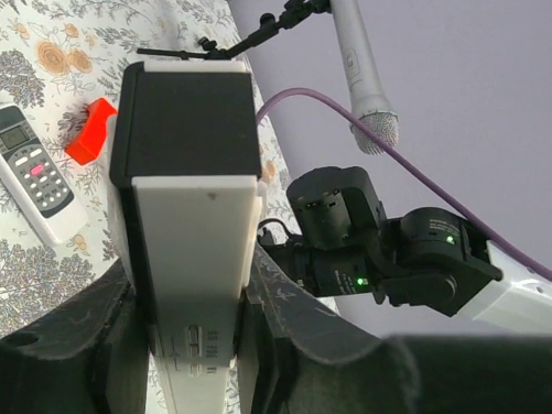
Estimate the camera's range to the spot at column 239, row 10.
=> Somewhere near 37.3 inches.
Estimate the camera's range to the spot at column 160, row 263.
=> Somewhere near 3.4 inches.
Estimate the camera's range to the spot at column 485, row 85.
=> Somewhere near 31.7 inches.
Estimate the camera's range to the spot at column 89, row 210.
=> Somewhere near 18.2 inches.
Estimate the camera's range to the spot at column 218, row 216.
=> Somewhere near 3.0 inches.
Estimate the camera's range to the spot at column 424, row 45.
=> Somewhere near 32.7 inches.
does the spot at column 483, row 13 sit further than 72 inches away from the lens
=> Nope
